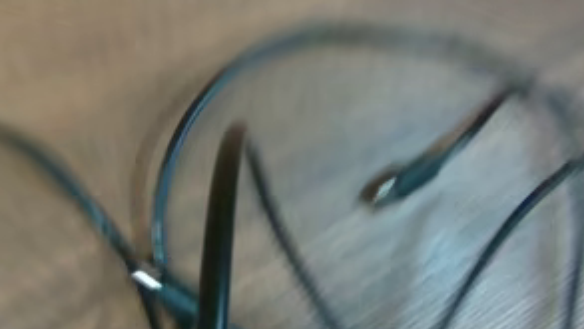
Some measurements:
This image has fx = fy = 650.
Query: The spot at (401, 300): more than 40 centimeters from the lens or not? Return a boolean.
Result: False
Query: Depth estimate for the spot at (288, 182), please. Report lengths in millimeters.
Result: Roughly 205 millimeters.
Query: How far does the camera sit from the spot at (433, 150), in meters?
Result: Roughly 0.231 meters.
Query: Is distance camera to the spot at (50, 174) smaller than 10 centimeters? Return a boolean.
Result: False
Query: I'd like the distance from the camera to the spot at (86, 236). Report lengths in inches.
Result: Roughly 6.9 inches.
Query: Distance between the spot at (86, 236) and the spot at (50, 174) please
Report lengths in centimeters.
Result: Roughly 2.0 centimeters.
